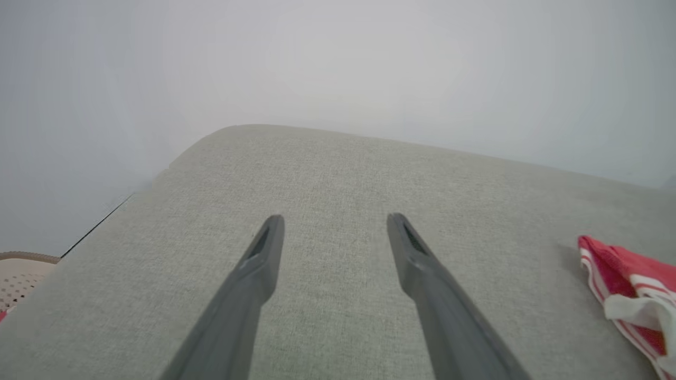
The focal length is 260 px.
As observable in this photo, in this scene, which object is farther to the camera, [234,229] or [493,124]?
[493,124]

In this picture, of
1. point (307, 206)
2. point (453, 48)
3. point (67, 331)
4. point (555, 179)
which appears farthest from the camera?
point (453, 48)

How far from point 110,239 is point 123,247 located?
21mm

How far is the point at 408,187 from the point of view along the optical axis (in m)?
0.308

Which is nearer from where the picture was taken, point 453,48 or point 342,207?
point 342,207

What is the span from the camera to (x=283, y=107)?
0.567 metres

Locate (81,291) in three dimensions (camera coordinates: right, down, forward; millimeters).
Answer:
(-195, 83, 188)

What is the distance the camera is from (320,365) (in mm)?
159

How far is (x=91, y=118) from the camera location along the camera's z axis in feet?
1.934

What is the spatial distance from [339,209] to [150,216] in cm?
18.8

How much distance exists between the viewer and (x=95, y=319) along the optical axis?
17.2 cm

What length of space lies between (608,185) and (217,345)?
19.08 inches

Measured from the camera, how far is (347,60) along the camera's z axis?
501 millimetres

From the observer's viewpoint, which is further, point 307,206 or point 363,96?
point 363,96

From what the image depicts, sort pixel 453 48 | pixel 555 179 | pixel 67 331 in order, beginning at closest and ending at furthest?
pixel 67 331, pixel 555 179, pixel 453 48

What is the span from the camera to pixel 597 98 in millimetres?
495

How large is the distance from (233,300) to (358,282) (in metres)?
0.145

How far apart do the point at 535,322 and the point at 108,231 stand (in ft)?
1.214

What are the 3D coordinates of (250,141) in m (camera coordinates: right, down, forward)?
(-0.130, -0.062, 0.392)

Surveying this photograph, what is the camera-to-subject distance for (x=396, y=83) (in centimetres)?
51.7

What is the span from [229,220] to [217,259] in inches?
1.76

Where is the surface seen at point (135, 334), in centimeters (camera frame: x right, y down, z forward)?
(-13.3, 10.1, 16.6)

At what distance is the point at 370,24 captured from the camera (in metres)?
0.463
